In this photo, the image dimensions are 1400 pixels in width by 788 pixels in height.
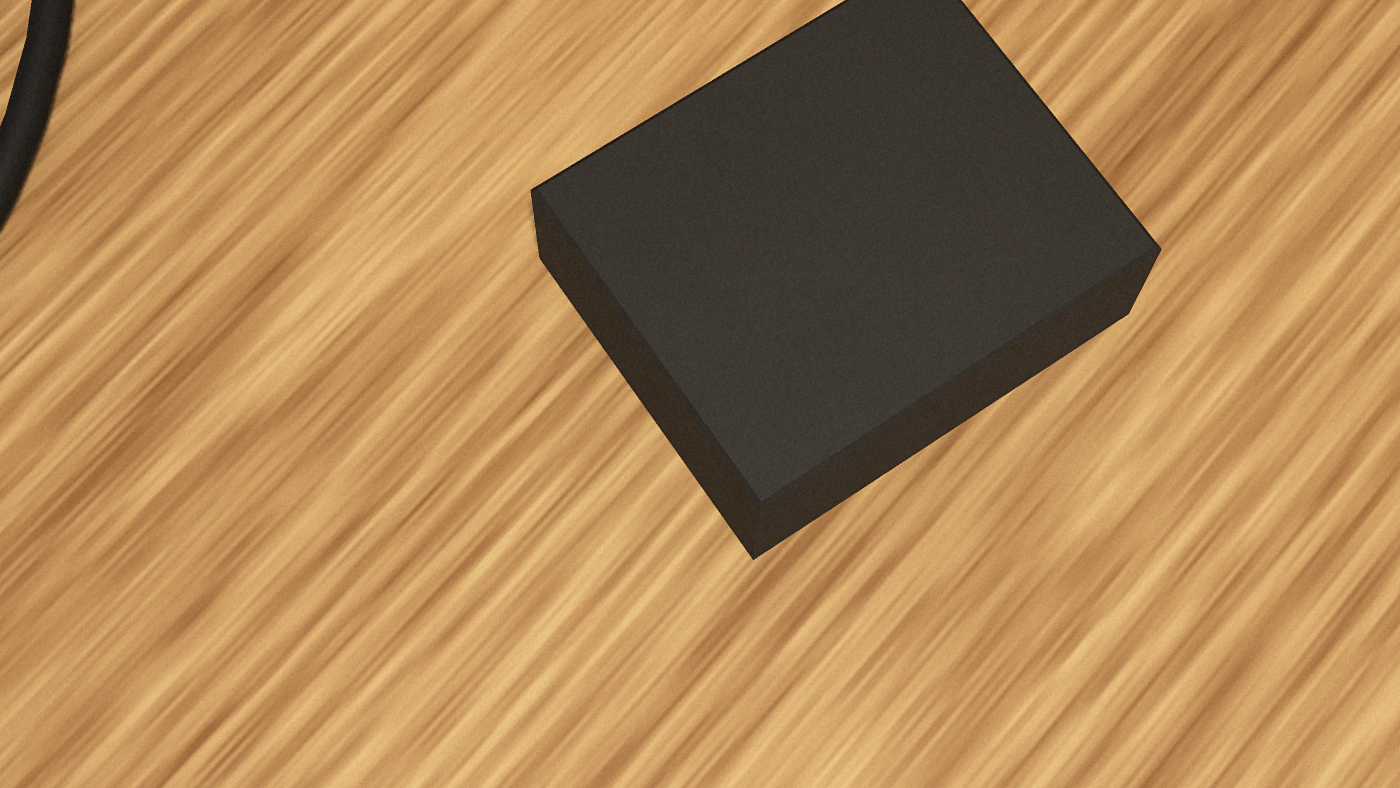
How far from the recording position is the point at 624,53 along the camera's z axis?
37.4 centimetres

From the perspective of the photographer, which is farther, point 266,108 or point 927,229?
point 266,108

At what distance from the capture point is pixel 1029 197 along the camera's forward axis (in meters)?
0.336

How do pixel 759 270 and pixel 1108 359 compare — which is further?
pixel 1108 359

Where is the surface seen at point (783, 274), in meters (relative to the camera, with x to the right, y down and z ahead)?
(0.012, -0.017, 0.332)

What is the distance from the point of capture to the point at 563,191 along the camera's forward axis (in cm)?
33.6

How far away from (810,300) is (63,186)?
12.2 cm

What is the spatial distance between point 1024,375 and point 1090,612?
0.037 metres

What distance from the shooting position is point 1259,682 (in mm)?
340

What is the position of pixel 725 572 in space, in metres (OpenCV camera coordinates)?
(0.004, 0.026, 0.345)

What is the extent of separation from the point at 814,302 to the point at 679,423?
0.026 meters

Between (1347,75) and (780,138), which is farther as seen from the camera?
(1347,75)

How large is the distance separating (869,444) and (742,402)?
19 mm

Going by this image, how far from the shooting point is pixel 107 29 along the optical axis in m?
0.374

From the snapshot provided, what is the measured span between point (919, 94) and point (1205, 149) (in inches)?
2.19

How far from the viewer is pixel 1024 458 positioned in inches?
13.84

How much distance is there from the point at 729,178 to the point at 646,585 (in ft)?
0.201

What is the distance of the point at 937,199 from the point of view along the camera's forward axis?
33.6cm

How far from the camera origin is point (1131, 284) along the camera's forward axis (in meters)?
0.342

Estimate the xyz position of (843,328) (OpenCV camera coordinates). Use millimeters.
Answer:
(20, -9, 329)

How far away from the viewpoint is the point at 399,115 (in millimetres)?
370
